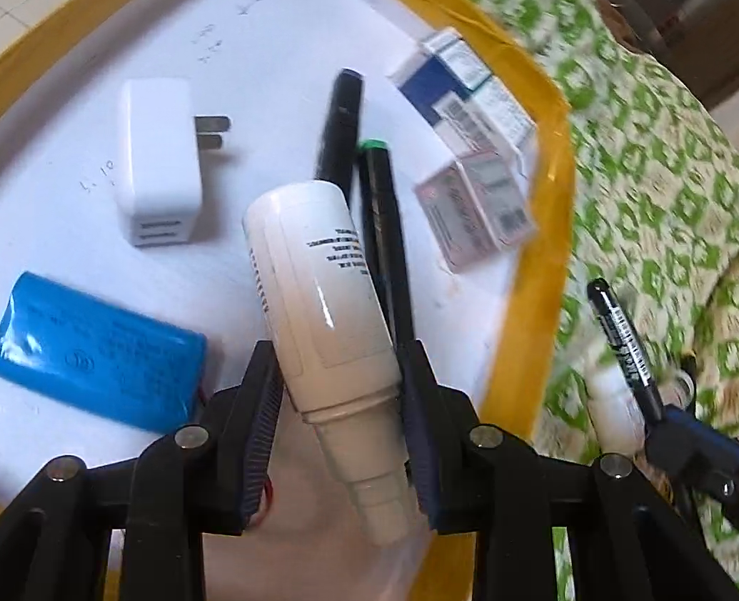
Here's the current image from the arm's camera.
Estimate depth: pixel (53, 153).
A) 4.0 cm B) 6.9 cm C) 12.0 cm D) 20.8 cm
C) 12.0 cm
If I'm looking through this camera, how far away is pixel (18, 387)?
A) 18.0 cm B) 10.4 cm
B) 10.4 cm
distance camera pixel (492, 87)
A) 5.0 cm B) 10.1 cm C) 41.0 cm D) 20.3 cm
D) 20.3 cm
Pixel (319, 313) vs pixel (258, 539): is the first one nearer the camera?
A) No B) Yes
B) Yes
